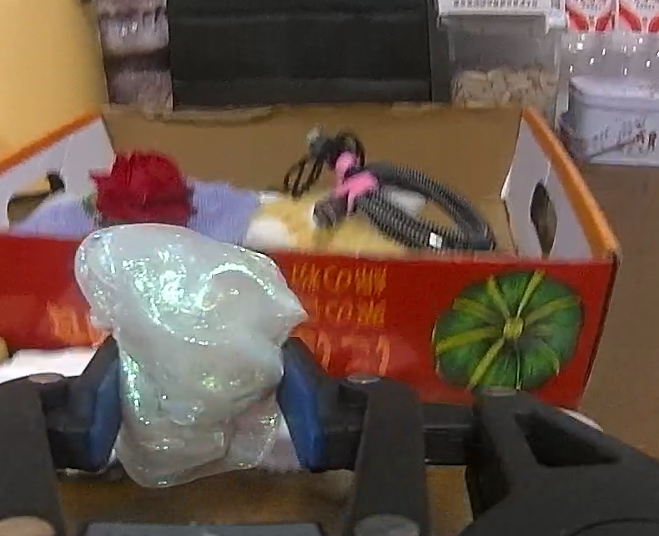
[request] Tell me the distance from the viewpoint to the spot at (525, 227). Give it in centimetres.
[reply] Roughly 36.8 cm.
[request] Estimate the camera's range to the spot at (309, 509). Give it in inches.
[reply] It's about 8.2 in away.
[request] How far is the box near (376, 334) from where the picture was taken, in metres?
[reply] 0.243 m, roughly.
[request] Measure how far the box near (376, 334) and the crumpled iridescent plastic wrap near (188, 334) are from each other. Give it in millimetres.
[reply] roughly 126 mm
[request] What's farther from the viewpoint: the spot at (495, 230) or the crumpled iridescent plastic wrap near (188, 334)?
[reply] The spot at (495, 230).
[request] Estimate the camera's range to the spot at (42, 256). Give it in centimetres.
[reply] Maybe 25.0 cm.
